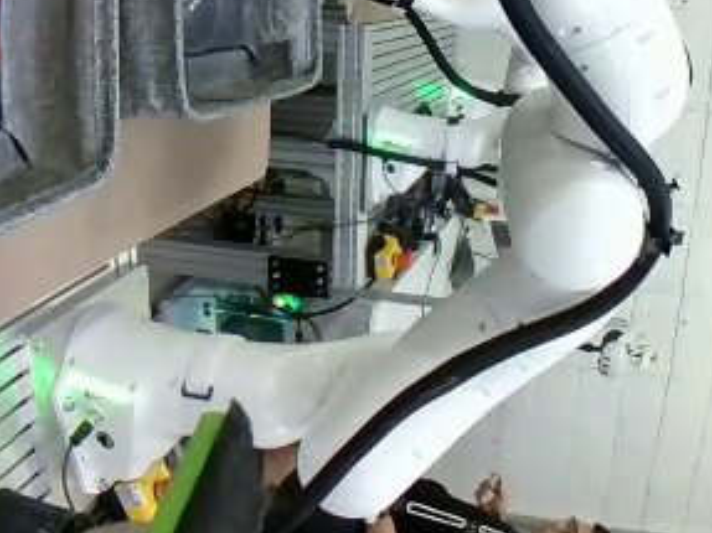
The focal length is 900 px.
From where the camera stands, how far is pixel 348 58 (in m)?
1.880

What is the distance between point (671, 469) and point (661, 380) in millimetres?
452

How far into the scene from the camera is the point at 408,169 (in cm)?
216.2

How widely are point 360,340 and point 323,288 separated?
1120 mm

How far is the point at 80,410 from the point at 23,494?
0.110 metres

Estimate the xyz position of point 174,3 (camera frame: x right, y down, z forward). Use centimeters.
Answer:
(-14.0, -19.6, 65.5)

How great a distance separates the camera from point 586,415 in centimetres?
381.2

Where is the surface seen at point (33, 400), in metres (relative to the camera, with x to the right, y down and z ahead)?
(-0.336, 0.140, 0.895)

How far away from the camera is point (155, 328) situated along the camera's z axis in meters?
0.962

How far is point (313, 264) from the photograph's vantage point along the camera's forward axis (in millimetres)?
2040

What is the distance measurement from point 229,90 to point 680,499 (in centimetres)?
357.9

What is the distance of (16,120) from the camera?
59.0cm

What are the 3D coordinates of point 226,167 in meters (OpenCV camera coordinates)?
(-0.139, -0.105, 0.961)

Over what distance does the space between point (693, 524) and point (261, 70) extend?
361.3 centimetres

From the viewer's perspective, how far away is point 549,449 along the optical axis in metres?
3.917

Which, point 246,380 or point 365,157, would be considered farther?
point 365,157

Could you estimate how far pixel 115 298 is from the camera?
1.020 m

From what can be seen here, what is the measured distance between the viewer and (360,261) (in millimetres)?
2061

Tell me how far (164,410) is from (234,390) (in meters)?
0.082
